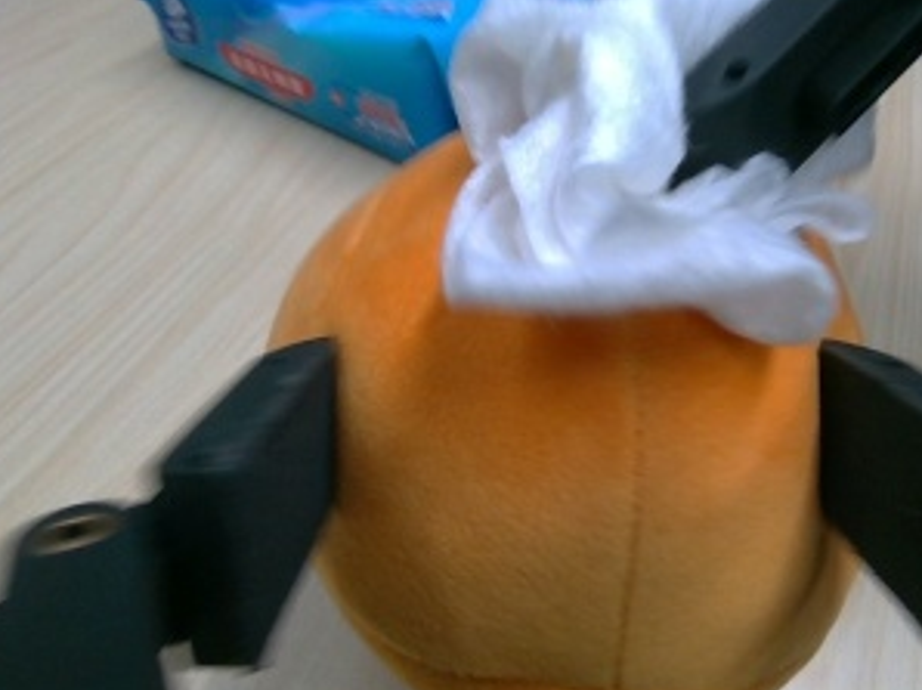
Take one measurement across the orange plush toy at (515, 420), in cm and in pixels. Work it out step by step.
True size: about 6.1 cm
Endpoints: (337, 418), (817, 425)
Apparent size = sqrt((817 - 337)^2 + (425 - 418)^2) = 480 px
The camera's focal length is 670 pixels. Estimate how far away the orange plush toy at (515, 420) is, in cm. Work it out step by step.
Distance = focal length * true size / apparent size = 670 * 6.1 / 480 = 8.5 cm
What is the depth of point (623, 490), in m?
0.08
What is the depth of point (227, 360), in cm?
22.5
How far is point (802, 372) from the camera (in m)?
0.09
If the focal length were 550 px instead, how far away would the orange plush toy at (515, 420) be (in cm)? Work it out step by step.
Distance = focal length * true size / apparent size = 550 * 6.1 / 480 = 7.0 cm
